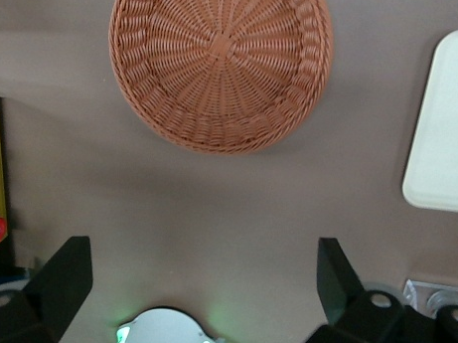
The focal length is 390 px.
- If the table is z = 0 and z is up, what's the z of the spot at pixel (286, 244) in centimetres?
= 0
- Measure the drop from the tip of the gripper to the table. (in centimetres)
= 42
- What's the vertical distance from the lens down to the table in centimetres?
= 55
